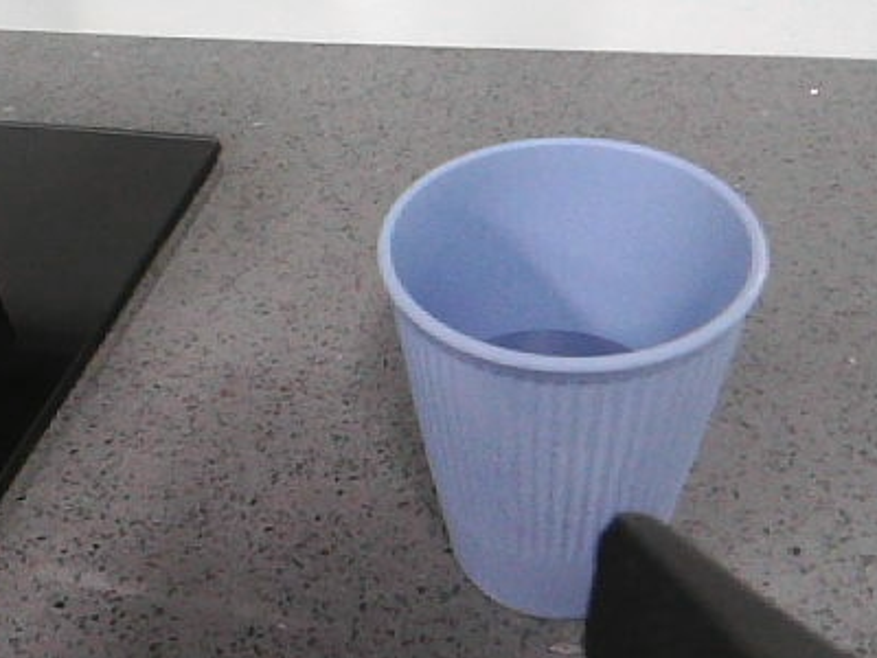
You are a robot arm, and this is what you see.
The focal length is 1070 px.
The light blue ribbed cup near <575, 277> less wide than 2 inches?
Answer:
no
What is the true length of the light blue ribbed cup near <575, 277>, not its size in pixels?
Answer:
4.6 inches
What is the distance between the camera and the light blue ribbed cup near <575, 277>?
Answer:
10.7 inches
